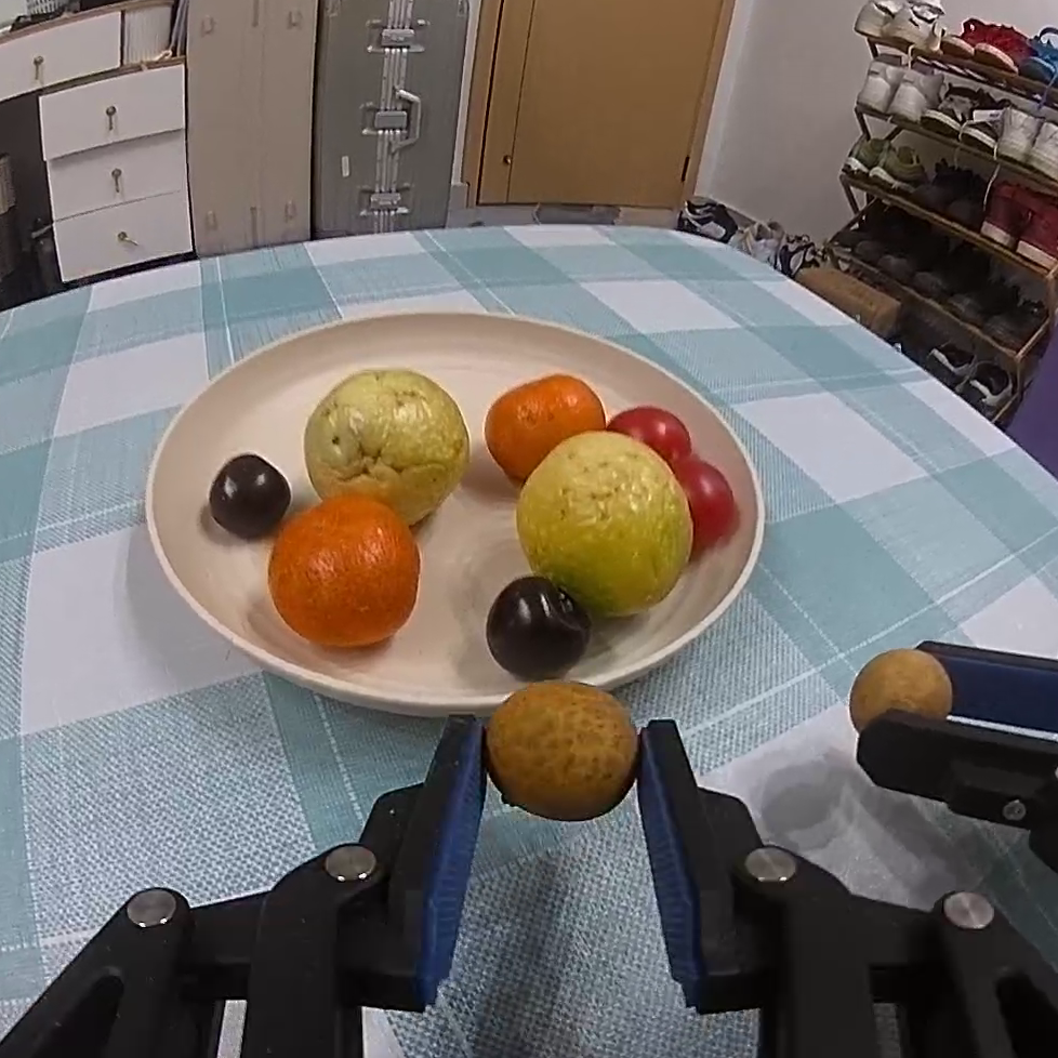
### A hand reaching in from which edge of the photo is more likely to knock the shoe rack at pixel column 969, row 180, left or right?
right

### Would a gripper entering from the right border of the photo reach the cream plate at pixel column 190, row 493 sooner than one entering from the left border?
no

